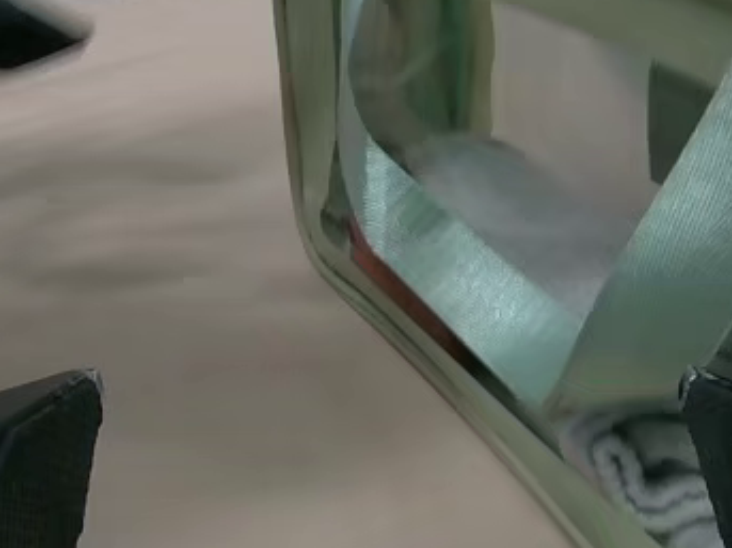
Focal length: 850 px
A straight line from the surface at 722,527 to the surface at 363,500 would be 5.9 inches long.
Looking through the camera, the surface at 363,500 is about 9.2 inches away.
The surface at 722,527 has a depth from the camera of 3.7 inches.
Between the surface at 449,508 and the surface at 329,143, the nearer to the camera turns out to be the surface at 449,508.
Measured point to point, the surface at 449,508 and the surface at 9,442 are 6.9 inches apart.
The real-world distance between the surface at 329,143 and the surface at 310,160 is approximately 0.5 inches.
